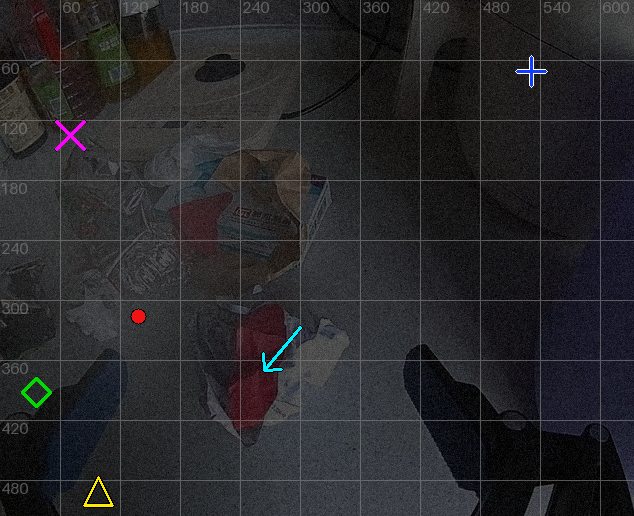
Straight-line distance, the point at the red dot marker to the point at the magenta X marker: 298 mm.
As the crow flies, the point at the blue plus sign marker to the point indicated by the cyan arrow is 213 mm.
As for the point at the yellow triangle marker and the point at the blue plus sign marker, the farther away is the point at the blue plus sign marker.
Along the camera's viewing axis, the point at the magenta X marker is 334 mm out.
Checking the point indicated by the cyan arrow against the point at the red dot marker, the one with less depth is the point indicated by the cyan arrow.
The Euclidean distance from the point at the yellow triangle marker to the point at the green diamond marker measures 80 mm.
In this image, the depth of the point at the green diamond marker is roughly 160 mm.
